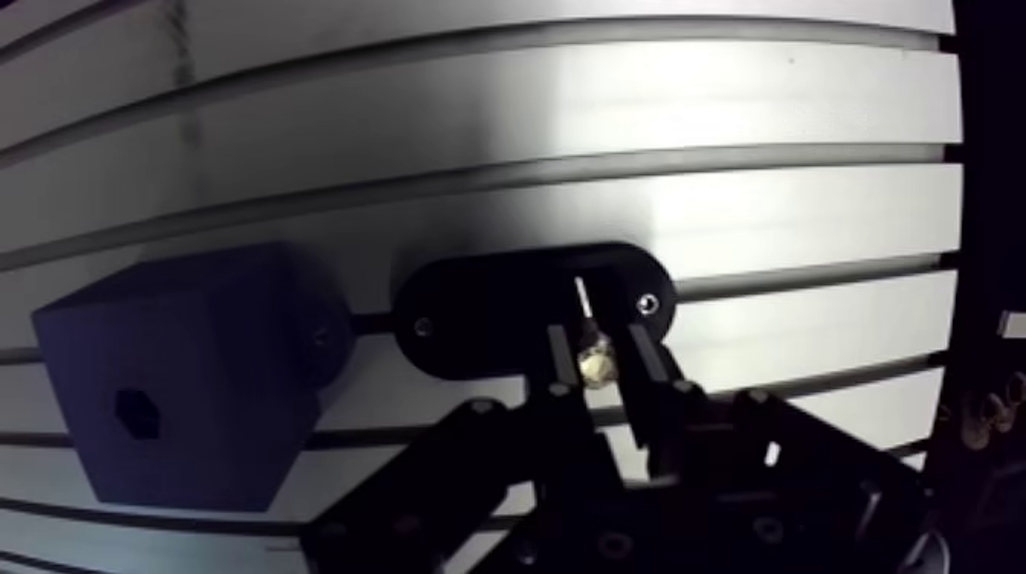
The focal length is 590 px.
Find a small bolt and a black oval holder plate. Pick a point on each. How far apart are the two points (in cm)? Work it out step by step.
Small bolt: at (646, 301), depth ≈ 20.6 cm
Black oval holder plate: at (478, 301), depth ≈ 21.0 cm
Difference in the image plane ≈ 6.0 cm
Depth difference = 21.0 - 20.6 = 0.4 cm
Total distance = √(difference in the image plane² + depth difference²) = √(6.0² + 0.4²) = 6.0 cm
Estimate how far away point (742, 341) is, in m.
0.222
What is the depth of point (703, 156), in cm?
20.8
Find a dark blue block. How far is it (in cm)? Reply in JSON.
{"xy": [197, 345], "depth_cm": 15.2}
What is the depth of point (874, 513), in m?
0.094
